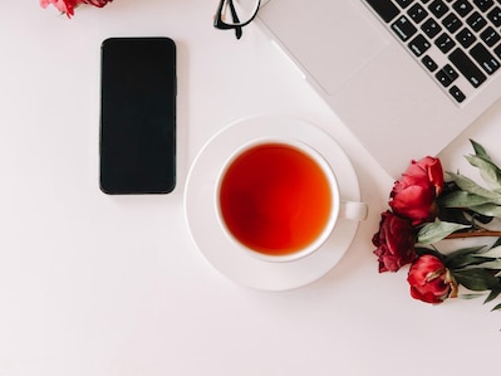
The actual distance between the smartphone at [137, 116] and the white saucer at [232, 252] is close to 15 centimetres.
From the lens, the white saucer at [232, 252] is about 102 centimetres away.
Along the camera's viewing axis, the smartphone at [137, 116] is 103 centimetres out.
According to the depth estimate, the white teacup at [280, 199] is 103 centimetres from the camera.
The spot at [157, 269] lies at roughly 103 centimetres from the camera.
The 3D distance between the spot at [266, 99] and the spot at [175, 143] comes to 10 centimetres.
